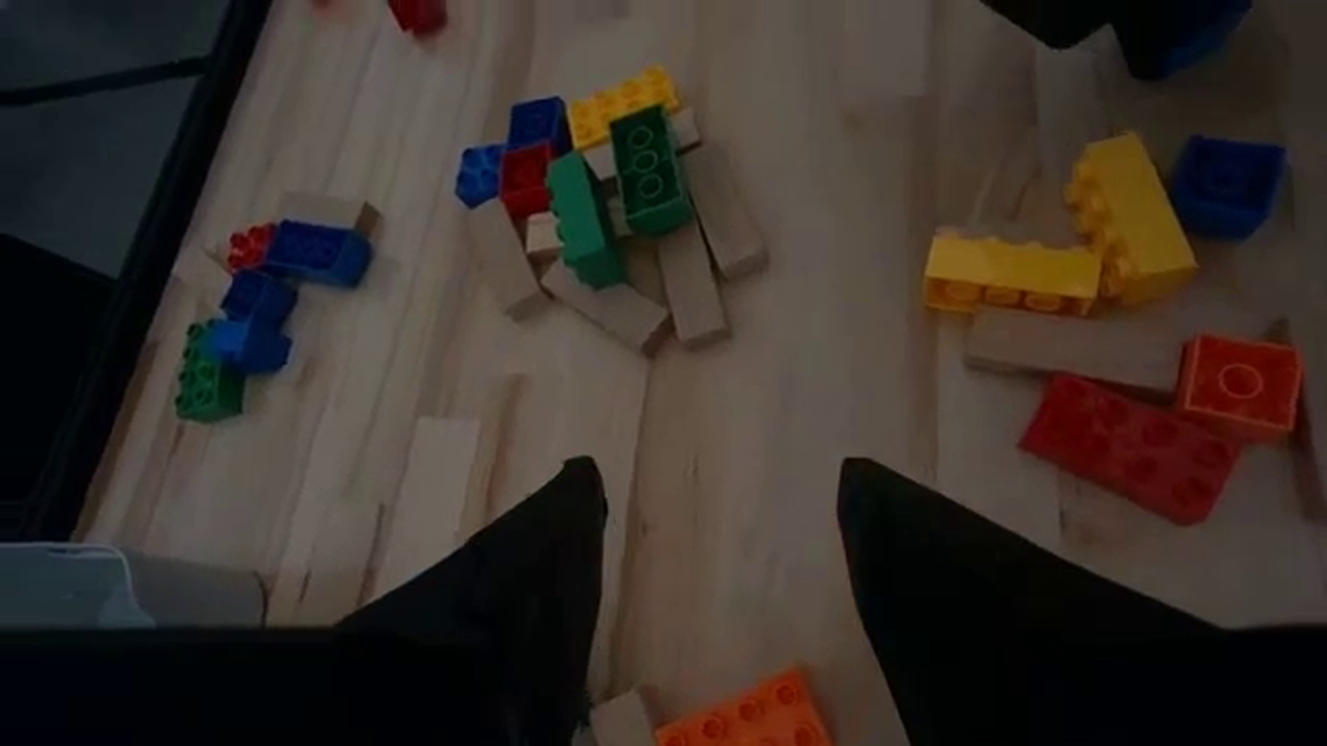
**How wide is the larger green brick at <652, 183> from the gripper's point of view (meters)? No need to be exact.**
About 0.03m across.

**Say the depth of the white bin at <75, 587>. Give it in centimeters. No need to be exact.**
39cm or so.

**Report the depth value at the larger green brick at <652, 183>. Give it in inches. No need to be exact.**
Its depth is about 13in.

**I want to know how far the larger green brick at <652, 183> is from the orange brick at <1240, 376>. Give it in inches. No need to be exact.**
Roughly 10in in a straight line.

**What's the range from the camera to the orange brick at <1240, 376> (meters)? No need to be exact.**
Somewhere near 0.25m.

